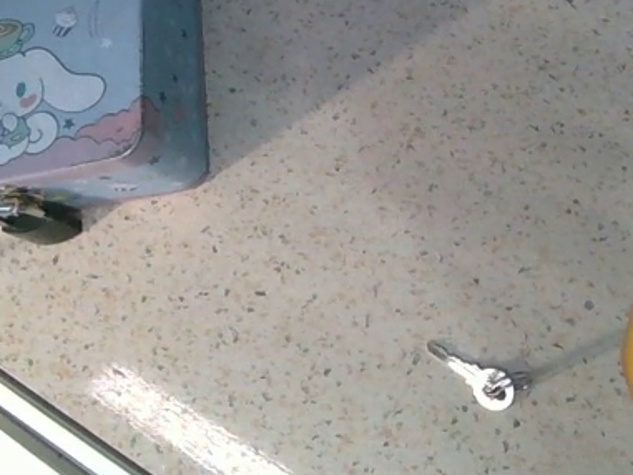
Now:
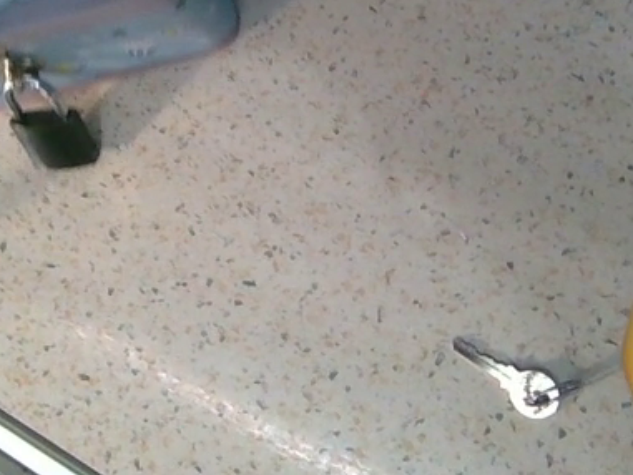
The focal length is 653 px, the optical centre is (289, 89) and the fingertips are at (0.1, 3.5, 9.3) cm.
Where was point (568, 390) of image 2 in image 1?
[522, 386]
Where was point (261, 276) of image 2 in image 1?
[270, 287]
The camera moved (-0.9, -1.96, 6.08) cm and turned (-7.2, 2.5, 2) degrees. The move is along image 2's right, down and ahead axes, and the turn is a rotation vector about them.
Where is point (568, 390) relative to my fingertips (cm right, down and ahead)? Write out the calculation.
Same point in image 1: (522, 386)
Lens distortion: small
Without the rotation = (522, 386) rotated by (7.2, -2.5, -2) degrees = (489, 281)
Disparity in y = 281 - 390 = -109 px
Pixels from centre = 281 - 89 = 192 px
Depth = (focal length * move down - pixels from centre * move ahead) / disparity = (653 * (-1.96) - 192 * 6.08) / (-109) = (-1279.88 - 1167.36) / (-109) = -2447.24 / (-109) = 22.5 cm
Right of the camera ~ 9.7 cm
Down from the camera ~ 10.5 cm
Offset = (right, down, depth) - fingertips = (9.7, 10.5, 22.5) - (0.1, 3.5, 9.3) = (9.6, 7.0, 13.2) cm
Would closing now pinch that exact spot? no
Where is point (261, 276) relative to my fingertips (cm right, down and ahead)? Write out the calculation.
Same point in image 1: (270, 287)
Lens distortion: small
Without the rotation = (270, 287) rotated by (7.2, -2.5, -2) degrees = (248, 202)
Disparity in y = 202 - 276 = -74 px
Pixels from centre = 202 - 89 = 113 px
Depth = (focal length * move down - pixels from centre * move ahead) / disparity = (653 * (-1.96) - 113 * 6.08) / (-74) = (-1279.88 - 687.04) / (-74) = -1966.92 / (-74) = 26.6 cm
Right of the camera = (x - centre x) * depth / focal length = (261 - 289) * 26.6 / 653 = -1.1 cm
Down from the camera = (y - centre y) * depth / focal length = (276 - 89) * 26.6 / 653 = 7.6 cm
Offset = (right, down, depth) - fingertips = (-1.1, 7.6, 26.6) - (0.1, 3.5, 9.3) = (-1.2, 4.1, 17.3) cm
Would closing now pinch that exact spot? no
